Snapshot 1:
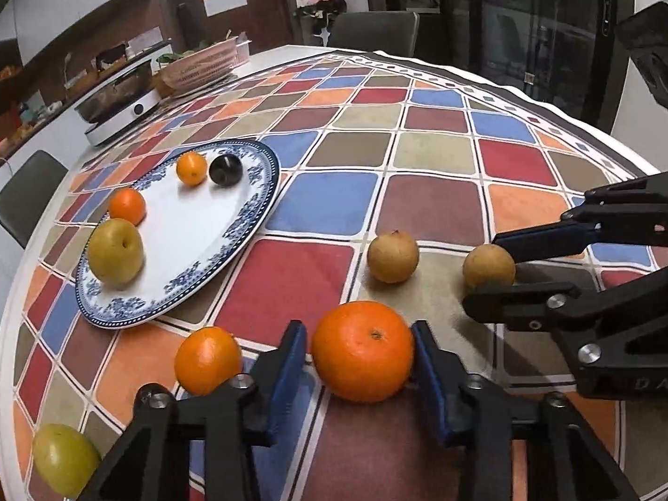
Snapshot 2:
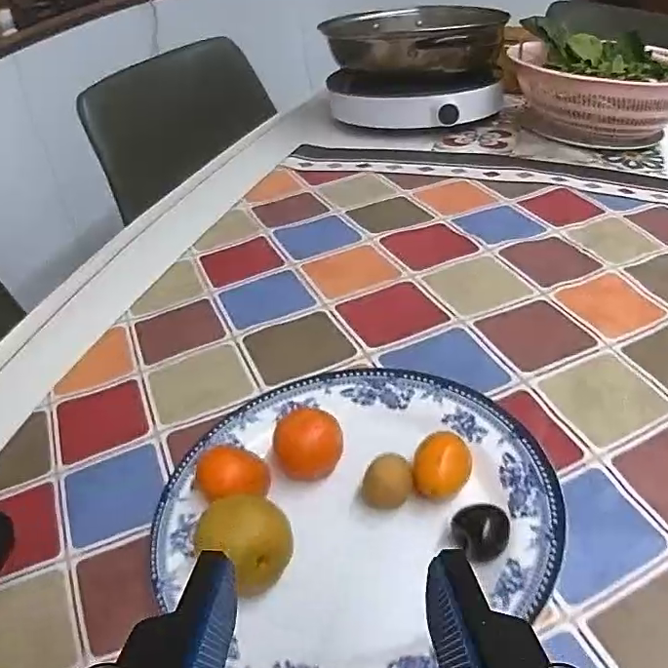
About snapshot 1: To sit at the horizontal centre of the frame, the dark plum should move right.
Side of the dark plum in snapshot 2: right.
